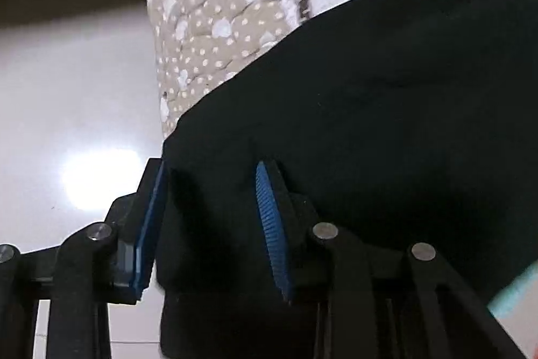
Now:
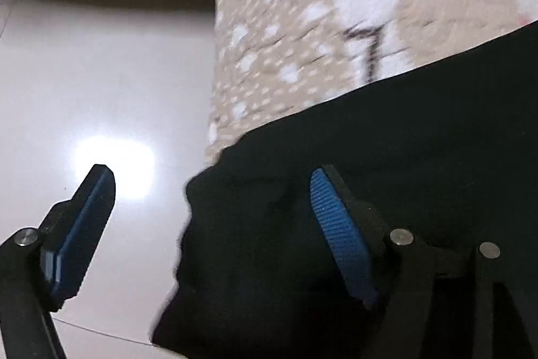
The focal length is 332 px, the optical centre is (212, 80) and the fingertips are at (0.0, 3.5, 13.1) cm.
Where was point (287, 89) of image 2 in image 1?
[222, 44]
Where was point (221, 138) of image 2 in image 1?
[173, 112]
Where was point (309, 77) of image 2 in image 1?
[242, 27]
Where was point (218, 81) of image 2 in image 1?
[159, 56]
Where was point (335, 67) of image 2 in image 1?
[266, 10]
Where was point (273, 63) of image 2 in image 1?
[204, 23]
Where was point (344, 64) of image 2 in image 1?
[274, 6]
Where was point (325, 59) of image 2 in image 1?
[253, 5]
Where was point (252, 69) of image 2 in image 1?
[187, 35]
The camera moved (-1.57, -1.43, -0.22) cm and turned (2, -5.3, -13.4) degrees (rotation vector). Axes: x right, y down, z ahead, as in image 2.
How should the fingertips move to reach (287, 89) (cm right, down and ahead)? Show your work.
Match in image 1: (222, 44)
Lens distortion: small
With the camera's turn undone = (222, 44) rotated by (-2, 5.3, 13.4) degrees = (259, 62)
Disparity in x = 259 − 287 = -28 px
Pixels from centre = 259 − 212 = 47 px
Depth = (focal length × move right − pixels from centre × move ahead) ÷ disparity = (332 × (-1.57) − 47 × (-0.22)) ÷ (-28) = (-521.24 − (-10.34)) ÷ (-28) = -510.9 ÷ (-28) = 18.2 cm
Right of the camera = (x − centre x) × depth ÷ focal length = (287 − 212) × 18.2 ÷ 332 = 4.1 cm
Down from the camera = (y − centre y) × depth ÷ focal length = (89 − 80) × 18.2 ÷ 332 = 0.5 cm
Offset = (right, down, depth) − fingertips = (4.1, 0.5, 18.2) − (0.0, 3.5, 13.1) = (4.1, -3.0, 5.1) cm
Between the fingers? no
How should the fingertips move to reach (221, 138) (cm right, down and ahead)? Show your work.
Match in image 1: (173, 112)
Lens distortion: small
With the camera's turn undone = (173, 112) rotated by (-2, 5.3, 13.4) degrees = (196, 117)
Disparity in x = 196 − 221 = -25 px
Pixels from centre = 196 − 212 = -16 px
Depth = (focal length × move right − pixels from centre × move ahead) ÷ disparity = (332 × (-1.57) − (-16) × (-0.22)) ÷ (-25) = (-521.24 − 3.52) ÷ (-25) = -524.76 ÷ (-25) = 21.0 cm
Right of the camera = (x − centre x) × depth ÷ focal length = (221 − 212) × 21.0 ÷ 332 = 0.6 cm
Down from the camera = (y − centre y) × depth ÷ focal length = (138 − 80) × 21.0 ÷ 332 = 3.7 cm
Offset = (right, down, depth) − fingertips = (0.6, 3.7, 21.0) − (0.0, 3.5, 13.1) = (0.6, 0.2, 7.9) cm
Between the fingers? no
